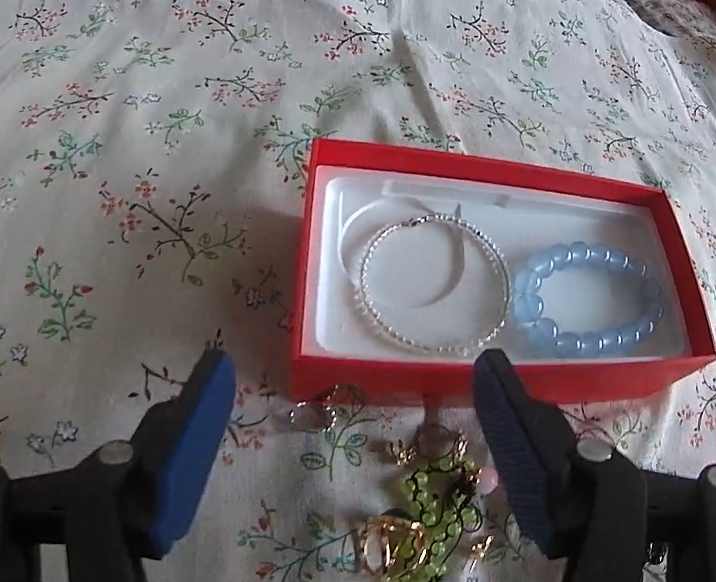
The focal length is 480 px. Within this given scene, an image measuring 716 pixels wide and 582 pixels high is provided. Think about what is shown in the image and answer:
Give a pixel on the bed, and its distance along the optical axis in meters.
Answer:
(79,79), 0.252 meters

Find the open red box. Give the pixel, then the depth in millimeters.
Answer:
[583, 382], 172 millimeters

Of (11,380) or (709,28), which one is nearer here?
(11,380)

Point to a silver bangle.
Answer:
(433, 287)

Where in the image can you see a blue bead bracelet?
(588,306)

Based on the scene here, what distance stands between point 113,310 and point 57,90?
17.2 cm

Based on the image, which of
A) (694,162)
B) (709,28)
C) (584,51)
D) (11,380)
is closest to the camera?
(11,380)

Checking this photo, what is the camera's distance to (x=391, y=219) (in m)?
0.194

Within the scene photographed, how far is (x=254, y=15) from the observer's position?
0.312 metres

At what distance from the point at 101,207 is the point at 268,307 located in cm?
9.8

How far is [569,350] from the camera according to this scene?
170 millimetres

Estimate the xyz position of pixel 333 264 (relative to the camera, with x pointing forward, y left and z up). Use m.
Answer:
(0.179, 0.009, 0.010)

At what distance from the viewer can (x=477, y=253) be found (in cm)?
19.2

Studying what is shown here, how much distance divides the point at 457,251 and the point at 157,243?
13.3cm

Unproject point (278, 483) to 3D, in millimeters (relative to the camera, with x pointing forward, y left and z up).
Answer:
(171, 30, -75)

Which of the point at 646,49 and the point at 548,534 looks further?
the point at 646,49

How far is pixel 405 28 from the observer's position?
0.335 meters

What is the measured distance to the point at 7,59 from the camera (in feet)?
0.824

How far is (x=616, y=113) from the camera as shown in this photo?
0.348 metres

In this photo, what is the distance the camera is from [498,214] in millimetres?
202

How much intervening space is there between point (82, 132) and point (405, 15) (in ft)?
0.858
